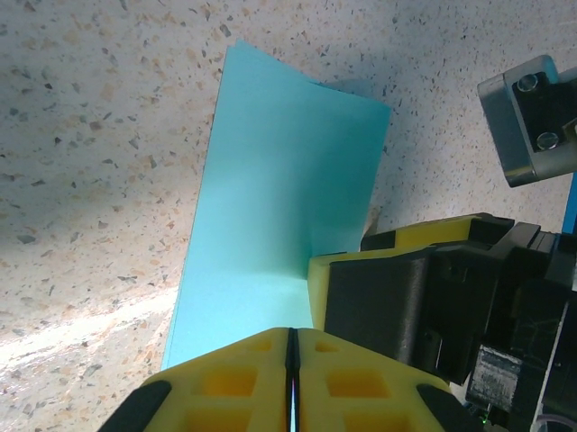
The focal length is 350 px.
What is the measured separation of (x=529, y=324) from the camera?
0.10 meters

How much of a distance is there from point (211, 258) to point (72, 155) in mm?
65

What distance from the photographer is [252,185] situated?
0.502 ft

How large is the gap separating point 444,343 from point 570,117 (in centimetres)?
8.3

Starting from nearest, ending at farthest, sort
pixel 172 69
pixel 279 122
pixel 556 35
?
pixel 172 69
pixel 279 122
pixel 556 35

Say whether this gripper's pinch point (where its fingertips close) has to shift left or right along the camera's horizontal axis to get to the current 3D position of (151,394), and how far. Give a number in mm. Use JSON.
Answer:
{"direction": "left", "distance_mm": 25}

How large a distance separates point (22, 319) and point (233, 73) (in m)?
0.11

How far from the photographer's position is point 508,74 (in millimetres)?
117

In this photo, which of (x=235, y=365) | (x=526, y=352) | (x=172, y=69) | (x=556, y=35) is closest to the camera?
(x=235, y=365)

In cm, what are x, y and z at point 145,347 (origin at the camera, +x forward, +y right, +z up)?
(13.8, -5.7, -5.3)

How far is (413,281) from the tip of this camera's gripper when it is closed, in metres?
0.05

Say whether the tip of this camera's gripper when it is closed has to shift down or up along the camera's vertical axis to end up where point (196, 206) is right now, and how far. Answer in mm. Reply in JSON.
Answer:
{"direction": "up", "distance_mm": 38}

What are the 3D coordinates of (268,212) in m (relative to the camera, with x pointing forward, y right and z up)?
(0.161, -0.009, 0.001)

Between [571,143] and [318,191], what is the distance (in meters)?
0.10

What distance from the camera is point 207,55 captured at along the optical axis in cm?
12.9

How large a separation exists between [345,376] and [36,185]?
0.339ft

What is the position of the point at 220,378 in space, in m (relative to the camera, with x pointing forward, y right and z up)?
(0.070, -0.014, -0.033)

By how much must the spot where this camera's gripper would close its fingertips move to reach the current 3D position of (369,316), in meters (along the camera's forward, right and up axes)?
(0.034, 0.028, -0.002)

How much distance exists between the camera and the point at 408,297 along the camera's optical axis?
0.12 metres

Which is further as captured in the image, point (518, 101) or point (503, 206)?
point (503, 206)

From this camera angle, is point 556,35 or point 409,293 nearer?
point 409,293

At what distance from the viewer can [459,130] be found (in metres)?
0.25

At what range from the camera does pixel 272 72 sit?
14.7 cm

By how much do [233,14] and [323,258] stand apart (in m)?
0.11

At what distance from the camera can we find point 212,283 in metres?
0.15

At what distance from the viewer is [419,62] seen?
0.676 ft

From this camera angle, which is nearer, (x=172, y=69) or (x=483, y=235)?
(x=172, y=69)
